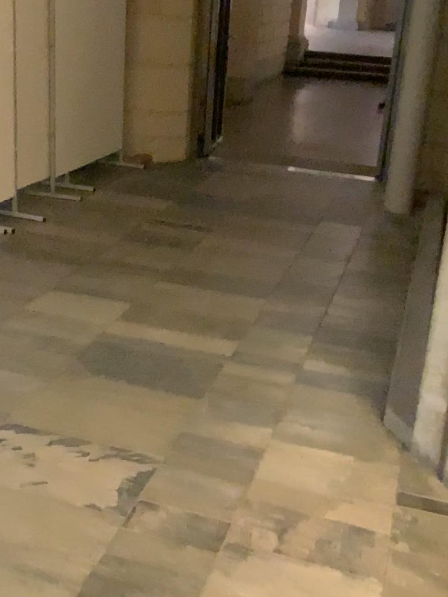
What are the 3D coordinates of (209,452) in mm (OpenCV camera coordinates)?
(-50, 526, 2875)

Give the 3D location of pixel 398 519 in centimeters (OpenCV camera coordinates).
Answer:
(53, 67, 259)

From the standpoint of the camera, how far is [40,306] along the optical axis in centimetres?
393

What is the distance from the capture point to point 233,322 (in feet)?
12.9

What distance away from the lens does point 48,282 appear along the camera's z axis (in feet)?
13.9

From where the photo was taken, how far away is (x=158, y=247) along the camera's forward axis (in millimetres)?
4860

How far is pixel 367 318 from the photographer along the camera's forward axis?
410 cm

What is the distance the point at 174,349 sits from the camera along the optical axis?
3.60m

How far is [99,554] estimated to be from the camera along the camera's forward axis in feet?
7.66

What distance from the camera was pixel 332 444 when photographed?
299 centimetres

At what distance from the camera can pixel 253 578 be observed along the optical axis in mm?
2302

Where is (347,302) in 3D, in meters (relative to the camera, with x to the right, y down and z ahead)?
(0.63, 0.02, 4.27)

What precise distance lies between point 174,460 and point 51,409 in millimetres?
538
